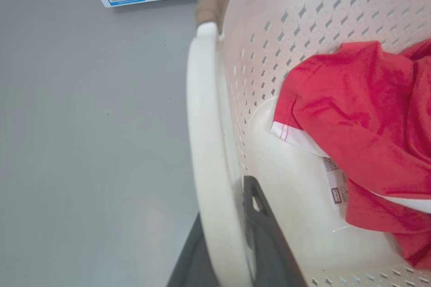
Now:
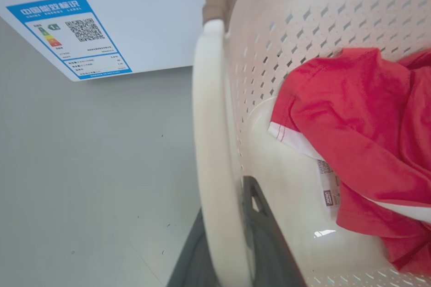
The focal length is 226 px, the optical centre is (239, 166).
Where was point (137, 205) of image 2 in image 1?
[152, 87]
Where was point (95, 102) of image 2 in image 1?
[129, 39]
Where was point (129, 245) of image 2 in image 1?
[148, 105]
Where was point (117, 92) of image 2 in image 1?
[141, 34]
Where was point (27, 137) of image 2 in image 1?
[93, 55]
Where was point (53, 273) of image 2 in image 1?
[108, 118]
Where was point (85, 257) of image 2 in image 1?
[125, 111]
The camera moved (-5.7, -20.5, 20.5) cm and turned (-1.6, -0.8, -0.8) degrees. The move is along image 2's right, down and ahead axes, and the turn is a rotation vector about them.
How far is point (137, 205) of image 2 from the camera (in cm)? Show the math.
Match in image 1: (152, 87)
Lens distortion: small
Without the rotation = (152, 87) rotated by (1.6, 0.8, 0.8) degrees = (156, 79)
Disparity in y = 79 − 205 = -126 px
Pixels from centre = 79 − 166 = -87 px
Depth = (focal length × move down − pixels from centre × move ahead) / disparity = (226 × (-20.5) − (-87) × 20.5) / (-126) = (-4633 − (-1783.5)) / (-126) = -2849.5 / (-126) = 22.6 cm
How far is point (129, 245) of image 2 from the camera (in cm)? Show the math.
Match in image 1: (148, 105)
Lens distortion: small
Without the rotation = (148, 105) rotated by (1.6, 0.8, 0.8) degrees = (152, 97)
Disparity in y = 97 − 245 = -148 px
Pixels from centre = 97 − 166 = -69 px
Depth = (focal length × move down − pixels from centre × move ahead) / disparity = (226 × (-20.5) − (-69) × 20.5) / (-148) = (-4633 − (-1414.5)) / (-148) = -3218.5 / (-148) = 21.7 cm
